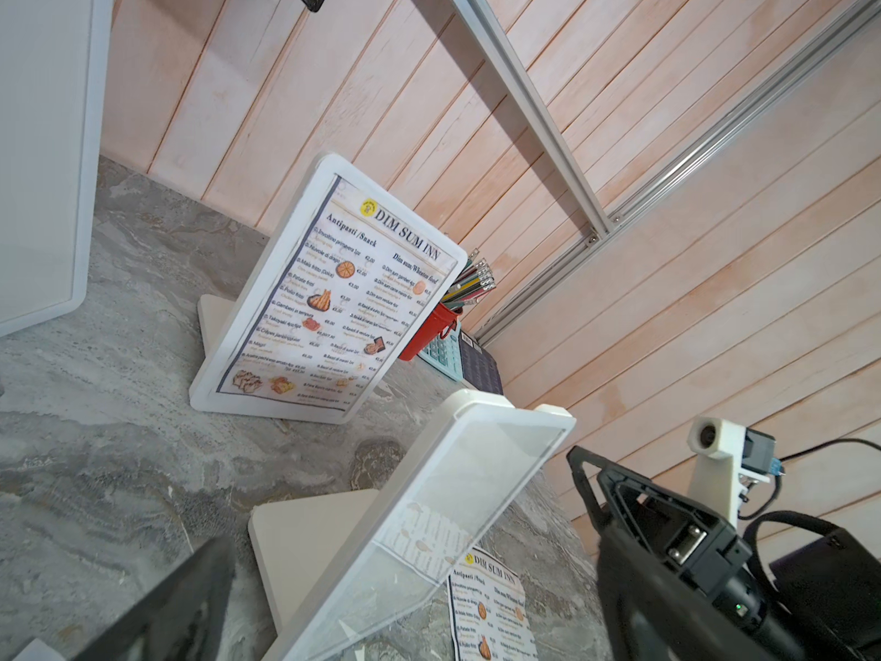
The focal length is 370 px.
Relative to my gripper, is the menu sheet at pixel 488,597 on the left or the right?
right
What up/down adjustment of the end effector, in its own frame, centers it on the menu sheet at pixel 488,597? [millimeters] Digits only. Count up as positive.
-332
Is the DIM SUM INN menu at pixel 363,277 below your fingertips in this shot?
no
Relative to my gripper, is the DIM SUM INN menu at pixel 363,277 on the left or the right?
left
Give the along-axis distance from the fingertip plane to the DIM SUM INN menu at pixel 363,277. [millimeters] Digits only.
231
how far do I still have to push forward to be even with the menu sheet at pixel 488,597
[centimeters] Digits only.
17.9
